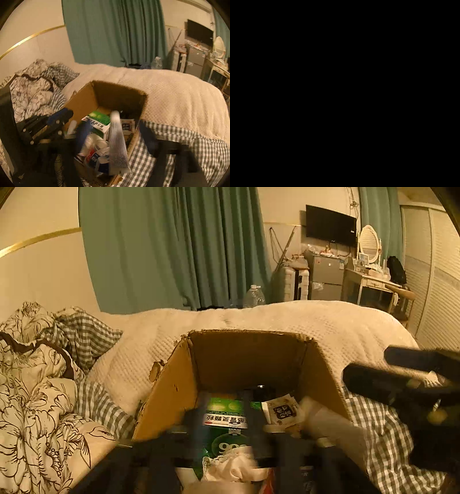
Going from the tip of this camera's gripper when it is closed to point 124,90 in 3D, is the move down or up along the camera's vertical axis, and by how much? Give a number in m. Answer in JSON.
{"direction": "up", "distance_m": 0.056}

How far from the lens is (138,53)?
79.85 inches

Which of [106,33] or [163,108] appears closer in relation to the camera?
[163,108]

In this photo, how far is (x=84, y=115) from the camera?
1.126 ft

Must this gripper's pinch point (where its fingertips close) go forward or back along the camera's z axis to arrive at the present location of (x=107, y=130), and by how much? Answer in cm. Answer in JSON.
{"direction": "forward", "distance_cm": 11.6}

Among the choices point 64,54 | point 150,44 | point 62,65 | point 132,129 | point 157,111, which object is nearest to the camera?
point 132,129

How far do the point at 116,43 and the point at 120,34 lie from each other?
248 millimetres

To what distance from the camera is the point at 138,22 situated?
4.860ft

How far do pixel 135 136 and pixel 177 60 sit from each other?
176.4 centimetres

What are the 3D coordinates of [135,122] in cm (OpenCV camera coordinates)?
(7.8, 9.5, 30.8)

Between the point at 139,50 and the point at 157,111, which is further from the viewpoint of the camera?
the point at 139,50

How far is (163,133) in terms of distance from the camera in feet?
0.865

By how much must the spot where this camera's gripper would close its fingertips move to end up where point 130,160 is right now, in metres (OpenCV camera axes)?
(0.050, 0.169, 0.103)

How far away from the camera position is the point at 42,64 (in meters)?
0.425

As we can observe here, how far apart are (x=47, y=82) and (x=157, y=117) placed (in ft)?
1.930

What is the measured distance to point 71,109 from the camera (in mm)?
275

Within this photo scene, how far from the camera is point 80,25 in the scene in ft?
2.499

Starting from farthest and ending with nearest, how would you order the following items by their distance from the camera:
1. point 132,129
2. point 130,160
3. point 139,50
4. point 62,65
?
point 139,50 > point 62,65 > point 132,129 > point 130,160

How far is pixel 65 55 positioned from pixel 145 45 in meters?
1.859

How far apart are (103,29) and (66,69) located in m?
1.073

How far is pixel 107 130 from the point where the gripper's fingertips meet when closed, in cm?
13.1

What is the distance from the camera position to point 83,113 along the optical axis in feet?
1.094

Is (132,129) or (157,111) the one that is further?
(157,111)

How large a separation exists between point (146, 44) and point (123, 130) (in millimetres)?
2166

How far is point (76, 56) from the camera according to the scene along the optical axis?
0.879 meters

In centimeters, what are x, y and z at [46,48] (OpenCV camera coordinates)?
(-58.4, -41.6, 50.7)

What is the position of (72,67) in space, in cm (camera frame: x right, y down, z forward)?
(-40.2, -27.8, 74.3)
